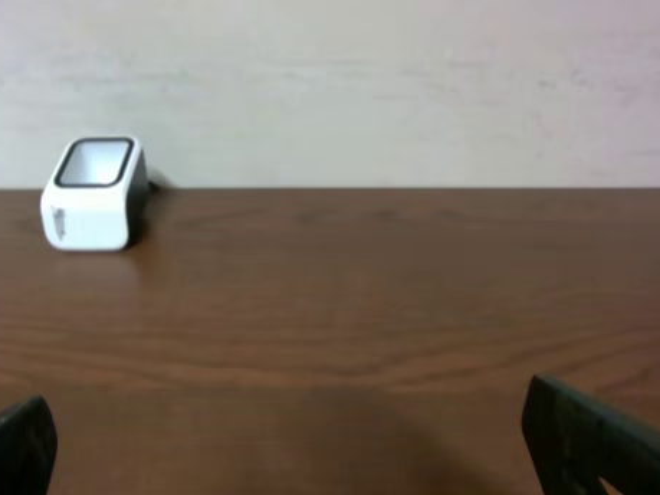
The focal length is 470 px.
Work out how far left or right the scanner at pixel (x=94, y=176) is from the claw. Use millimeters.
left by 188 millimeters
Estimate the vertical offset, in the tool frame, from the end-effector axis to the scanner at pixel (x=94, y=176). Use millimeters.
down by 50 millimeters
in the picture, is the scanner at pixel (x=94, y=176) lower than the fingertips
no
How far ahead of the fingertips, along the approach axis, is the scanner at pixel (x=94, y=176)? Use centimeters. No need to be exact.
39 centimeters
